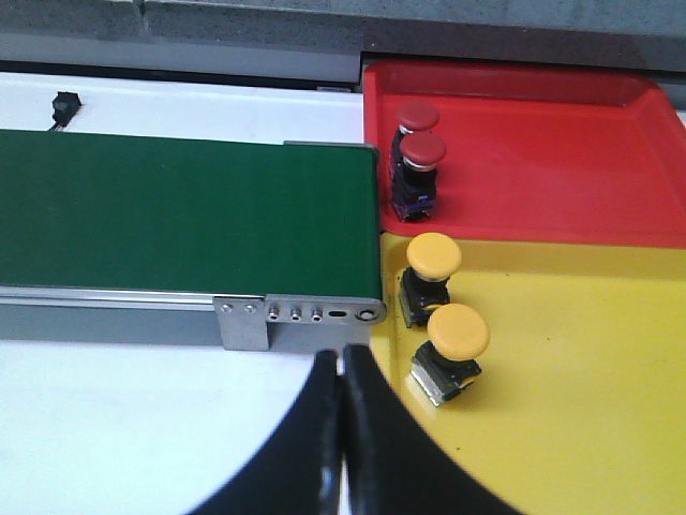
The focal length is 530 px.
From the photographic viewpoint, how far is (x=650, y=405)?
0.375 meters

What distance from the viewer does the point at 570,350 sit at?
399mm

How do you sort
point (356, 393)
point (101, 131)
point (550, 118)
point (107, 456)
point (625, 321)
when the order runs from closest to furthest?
point (356, 393), point (107, 456), point (625, 321), point (101, 131), point (550, 118)

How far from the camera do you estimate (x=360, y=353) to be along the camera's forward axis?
0.109m

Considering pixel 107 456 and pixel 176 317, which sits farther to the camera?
pixel 176 317

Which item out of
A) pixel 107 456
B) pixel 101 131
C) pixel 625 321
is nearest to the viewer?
pixel 107 456

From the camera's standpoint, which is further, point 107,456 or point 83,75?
point 83,75

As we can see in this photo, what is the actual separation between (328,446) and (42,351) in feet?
1.248

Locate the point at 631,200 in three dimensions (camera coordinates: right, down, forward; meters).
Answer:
(0.276, -0.042, 0.503)

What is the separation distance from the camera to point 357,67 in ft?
1.901

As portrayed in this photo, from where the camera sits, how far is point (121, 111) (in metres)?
0.558

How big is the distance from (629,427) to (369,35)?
1.358 feet

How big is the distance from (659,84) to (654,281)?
0.839 ft

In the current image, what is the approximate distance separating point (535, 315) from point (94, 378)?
0.331m

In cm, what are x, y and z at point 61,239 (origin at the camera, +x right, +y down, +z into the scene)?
(-18.9, -0.4, 36.1)

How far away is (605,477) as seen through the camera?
343 mm

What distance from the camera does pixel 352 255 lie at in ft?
1.194

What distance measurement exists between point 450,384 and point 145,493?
0.666ft

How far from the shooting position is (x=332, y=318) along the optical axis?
1.152ft

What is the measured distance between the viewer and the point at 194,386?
1.229 feet

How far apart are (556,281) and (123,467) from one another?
35.0 cm

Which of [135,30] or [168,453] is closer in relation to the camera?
[168,453]

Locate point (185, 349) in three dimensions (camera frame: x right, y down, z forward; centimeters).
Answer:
(-11.4, 7.7, 39.2)
